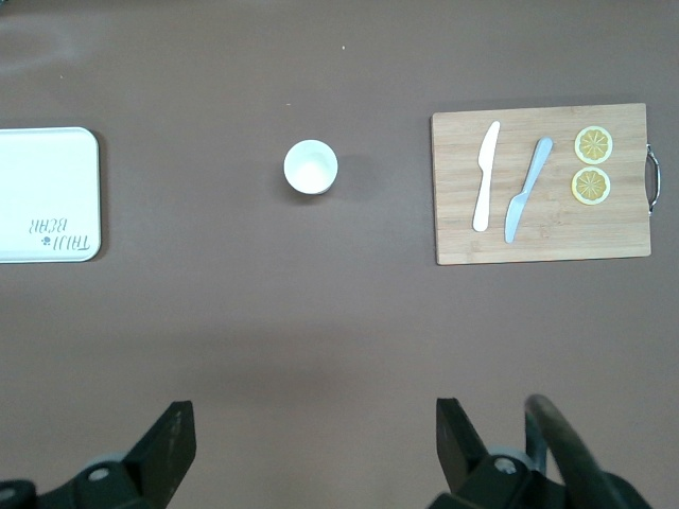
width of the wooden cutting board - 13 in
